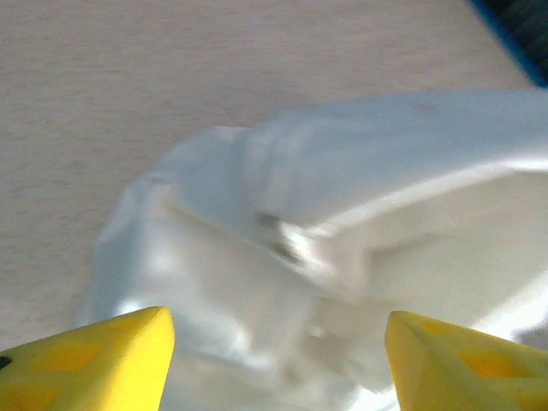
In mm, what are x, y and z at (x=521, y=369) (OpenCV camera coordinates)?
(47, 31, 62)

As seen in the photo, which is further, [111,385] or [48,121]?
[48,121]

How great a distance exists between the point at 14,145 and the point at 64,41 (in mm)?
139

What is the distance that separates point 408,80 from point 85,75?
42.1cm

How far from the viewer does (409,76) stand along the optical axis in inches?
18.98

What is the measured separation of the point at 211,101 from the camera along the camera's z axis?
39.0 cm

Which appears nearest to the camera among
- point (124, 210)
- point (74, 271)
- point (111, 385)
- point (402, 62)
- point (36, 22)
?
point (111, 385)

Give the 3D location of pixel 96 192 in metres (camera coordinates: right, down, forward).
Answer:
(-0.174, -0.013, 0.325)

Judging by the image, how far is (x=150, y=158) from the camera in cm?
34.9

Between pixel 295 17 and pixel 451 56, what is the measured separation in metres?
0.256

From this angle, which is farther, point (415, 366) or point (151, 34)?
point (151, 34)

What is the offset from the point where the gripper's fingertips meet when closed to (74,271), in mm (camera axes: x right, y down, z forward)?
(-179, 26, 202)

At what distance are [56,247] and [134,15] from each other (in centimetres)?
29.6

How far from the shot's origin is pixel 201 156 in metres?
0.362

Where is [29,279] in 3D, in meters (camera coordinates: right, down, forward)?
(-0.212, 0.065, 0.285)

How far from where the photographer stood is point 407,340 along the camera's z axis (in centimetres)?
7.9

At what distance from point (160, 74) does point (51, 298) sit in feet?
0.858

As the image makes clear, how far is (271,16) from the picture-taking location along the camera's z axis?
46.1 cm

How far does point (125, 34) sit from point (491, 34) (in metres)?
0.583

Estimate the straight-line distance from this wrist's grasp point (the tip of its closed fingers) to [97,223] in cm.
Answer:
27.9

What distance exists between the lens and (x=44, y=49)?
365 mm

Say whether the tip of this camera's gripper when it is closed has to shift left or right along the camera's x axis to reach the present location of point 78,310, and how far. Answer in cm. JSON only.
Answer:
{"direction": "left", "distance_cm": 17.1}

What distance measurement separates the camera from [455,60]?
519 mm

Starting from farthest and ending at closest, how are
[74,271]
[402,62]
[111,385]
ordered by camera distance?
[402,62] > [74,271] > [111,385]

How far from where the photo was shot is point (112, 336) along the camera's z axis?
2.87 inches

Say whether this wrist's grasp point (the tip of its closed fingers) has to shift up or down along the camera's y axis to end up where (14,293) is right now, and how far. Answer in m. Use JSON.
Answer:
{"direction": "down", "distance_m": 0.041}

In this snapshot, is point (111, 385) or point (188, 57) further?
point (188, 57)
